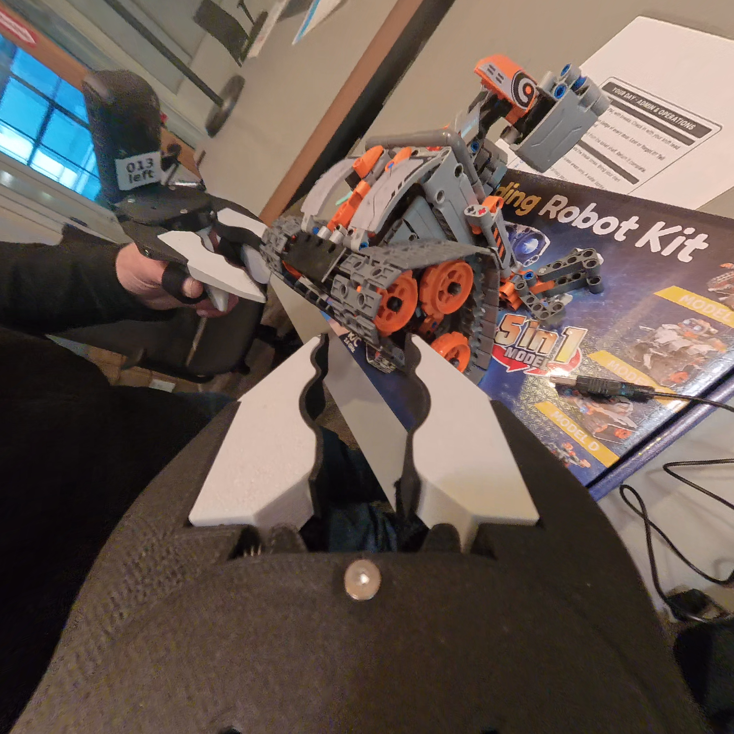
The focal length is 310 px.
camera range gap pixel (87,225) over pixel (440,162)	316.3 cm
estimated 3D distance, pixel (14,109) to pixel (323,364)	622.0 cm
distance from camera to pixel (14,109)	363.6 cm
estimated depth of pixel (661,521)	18.6 cm
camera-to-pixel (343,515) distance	53.5 cm
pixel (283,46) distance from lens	92.4 cm
